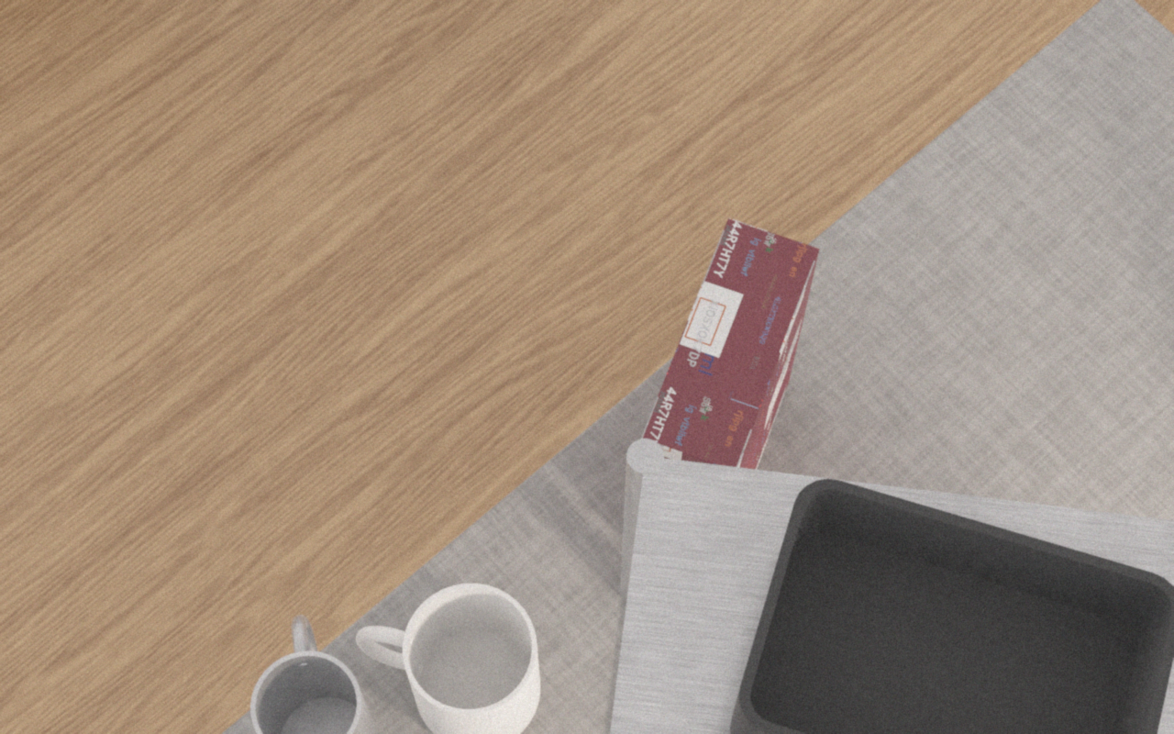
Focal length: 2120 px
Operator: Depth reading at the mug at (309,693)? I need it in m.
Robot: 1.40
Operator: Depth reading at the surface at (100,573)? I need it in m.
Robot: 2.30
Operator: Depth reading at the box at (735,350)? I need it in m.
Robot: 1.28
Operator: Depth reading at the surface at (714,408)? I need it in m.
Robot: 1.26
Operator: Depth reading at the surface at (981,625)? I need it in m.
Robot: 1.16
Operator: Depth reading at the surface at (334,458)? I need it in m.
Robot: 2.35
